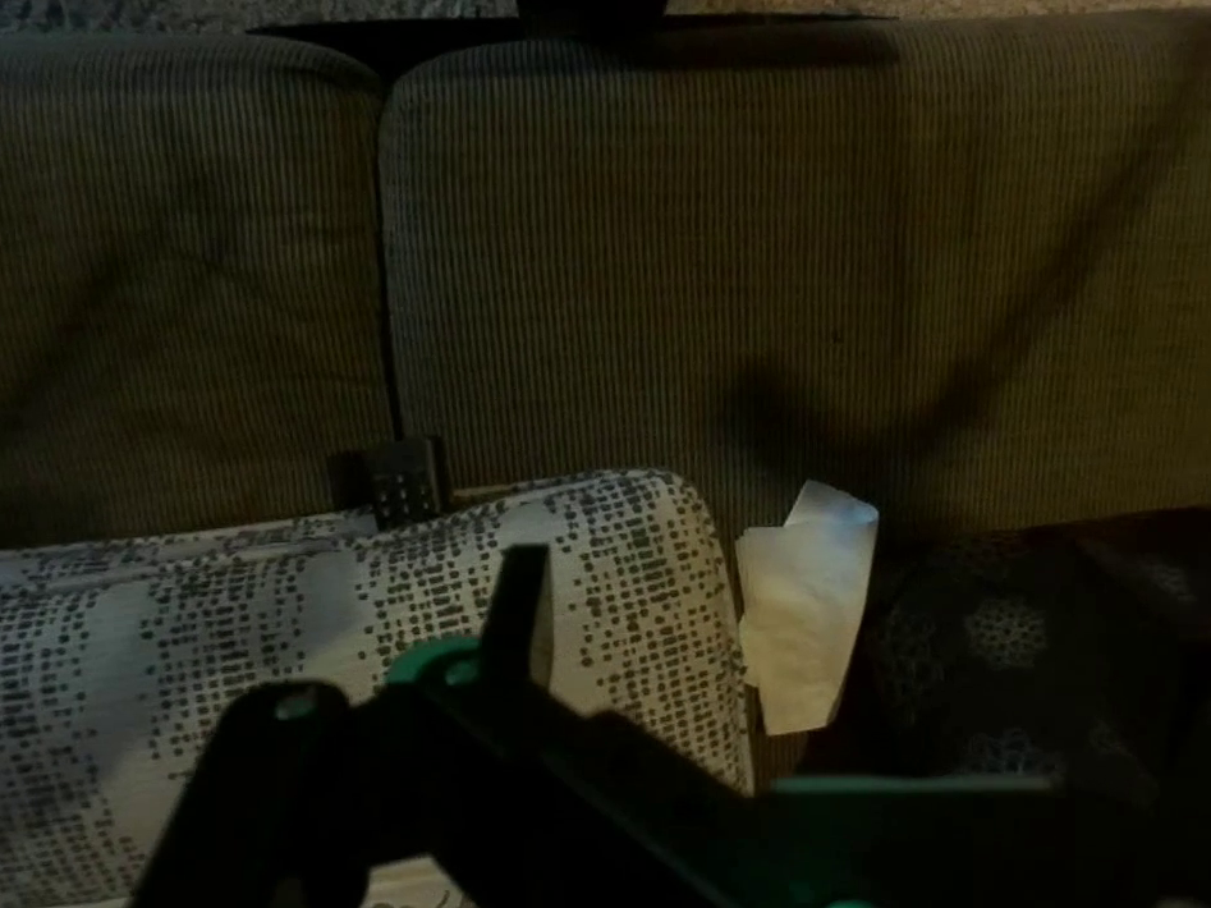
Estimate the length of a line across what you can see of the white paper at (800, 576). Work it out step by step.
Physical size ≈ 19.6 cm
Edges: (775, 734), (815, 483)
Size in the image = sqrt((815 - 775)^2 + (734 - 483)^2) = 254 px
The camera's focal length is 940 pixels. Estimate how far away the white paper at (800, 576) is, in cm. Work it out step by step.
Distance from the camera = focal length * physical size / size in the image = 940 * 19.6 / 254 = 72.5 cm
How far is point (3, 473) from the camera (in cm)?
65.2
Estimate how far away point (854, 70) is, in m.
0.597
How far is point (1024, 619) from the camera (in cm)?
63.7
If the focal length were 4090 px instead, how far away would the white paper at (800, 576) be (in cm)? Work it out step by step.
Distance from the camera = focal length * physical size / size in the image = 4090 * 19.6 / 254 = 315.6 cm
